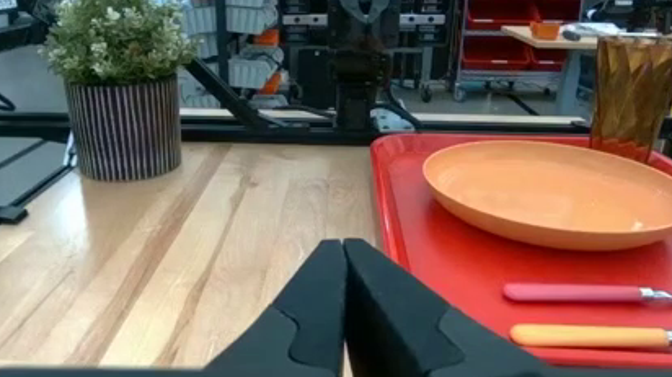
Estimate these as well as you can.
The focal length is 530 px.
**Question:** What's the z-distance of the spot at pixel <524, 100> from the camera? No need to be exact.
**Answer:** About 454 cm from the camera.

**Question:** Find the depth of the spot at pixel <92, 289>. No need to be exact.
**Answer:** 40 cm.

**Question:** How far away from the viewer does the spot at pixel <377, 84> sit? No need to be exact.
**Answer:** The spot at pixel <377, 84> sits about 74 cm away.

